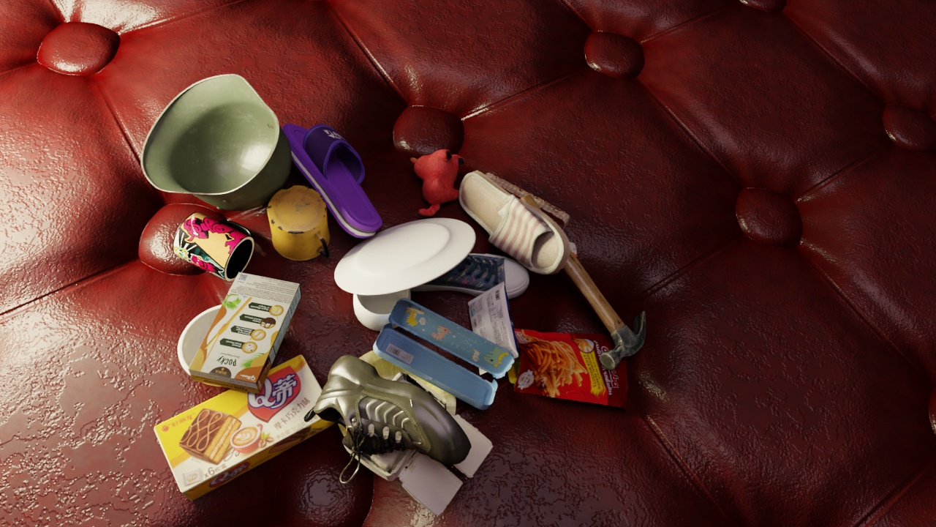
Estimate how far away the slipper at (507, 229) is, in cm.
117.4
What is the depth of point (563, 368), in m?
1.089
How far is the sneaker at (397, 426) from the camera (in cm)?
91.2
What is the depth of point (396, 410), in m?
1.030
